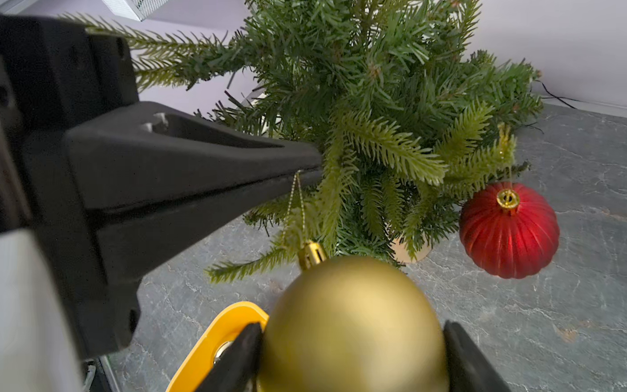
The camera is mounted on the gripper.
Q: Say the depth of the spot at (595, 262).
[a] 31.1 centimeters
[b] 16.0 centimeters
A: a
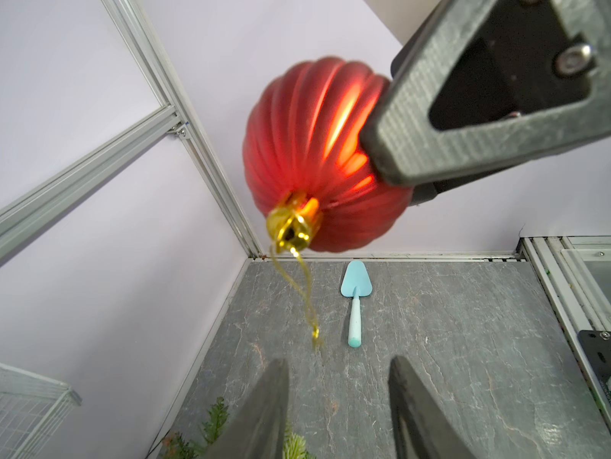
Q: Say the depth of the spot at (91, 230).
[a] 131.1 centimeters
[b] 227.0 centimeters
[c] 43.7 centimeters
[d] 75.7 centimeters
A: c
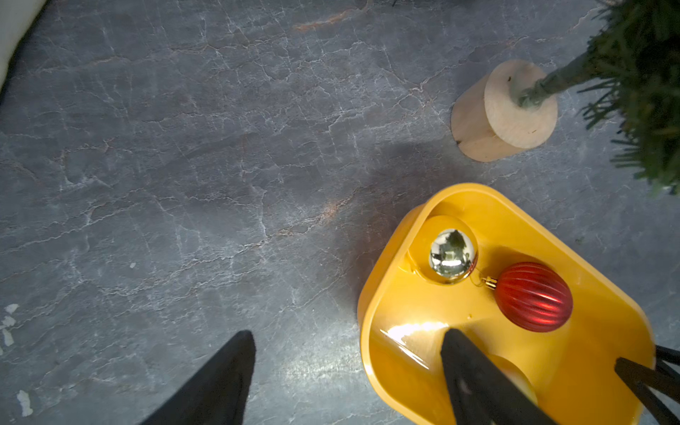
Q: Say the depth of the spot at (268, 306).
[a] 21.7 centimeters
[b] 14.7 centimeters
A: a
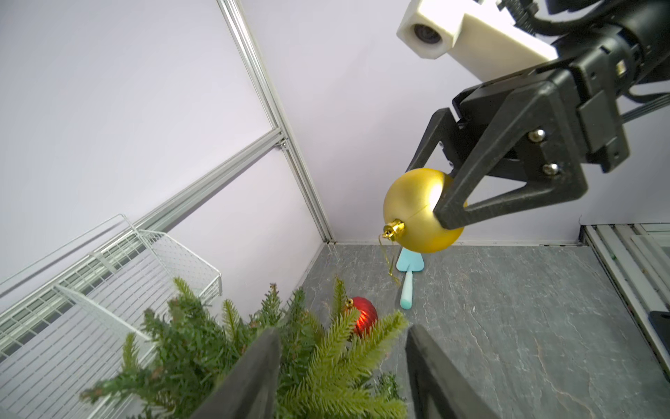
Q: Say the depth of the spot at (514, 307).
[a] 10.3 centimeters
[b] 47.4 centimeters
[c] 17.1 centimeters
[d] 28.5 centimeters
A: b
